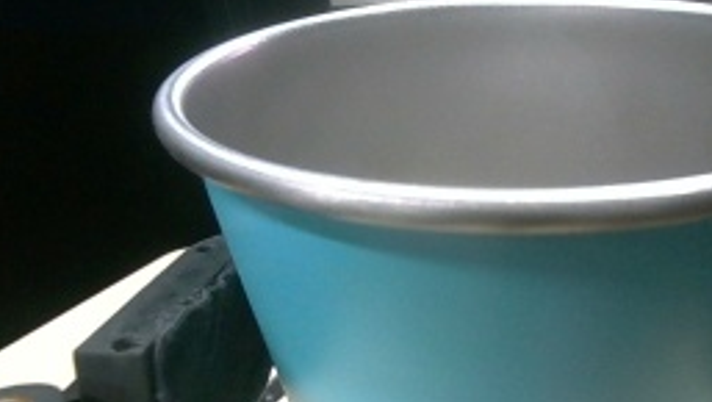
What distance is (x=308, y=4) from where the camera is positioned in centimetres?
139.6

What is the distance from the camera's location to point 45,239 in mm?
1039

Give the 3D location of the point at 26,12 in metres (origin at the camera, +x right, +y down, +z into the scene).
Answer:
(-0.484, -0.280, 0.985)

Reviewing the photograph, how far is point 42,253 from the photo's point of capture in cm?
103.6

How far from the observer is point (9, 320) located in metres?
1.01

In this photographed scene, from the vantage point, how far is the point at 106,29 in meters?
1.09

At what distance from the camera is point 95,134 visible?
1.09m

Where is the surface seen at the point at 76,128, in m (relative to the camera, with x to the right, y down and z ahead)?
(-0.449, -0.117, 1.063)

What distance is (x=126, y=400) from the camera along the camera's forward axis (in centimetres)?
6.9

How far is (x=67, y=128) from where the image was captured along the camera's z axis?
105.1 centimetres

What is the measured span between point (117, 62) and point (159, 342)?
1.14 m

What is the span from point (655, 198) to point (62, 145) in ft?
3.68

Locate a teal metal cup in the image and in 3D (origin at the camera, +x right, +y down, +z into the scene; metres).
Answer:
(511, 303), at (0.012, 0.008, 0.046)

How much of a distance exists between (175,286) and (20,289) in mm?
1066

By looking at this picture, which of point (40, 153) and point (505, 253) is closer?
point (505, 253)

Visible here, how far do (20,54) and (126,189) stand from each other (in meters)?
0.27

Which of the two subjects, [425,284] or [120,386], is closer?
[425,284]

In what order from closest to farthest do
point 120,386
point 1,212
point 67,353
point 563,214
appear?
point 563,214 → point 120,386 → point 67,353 → point 1,212
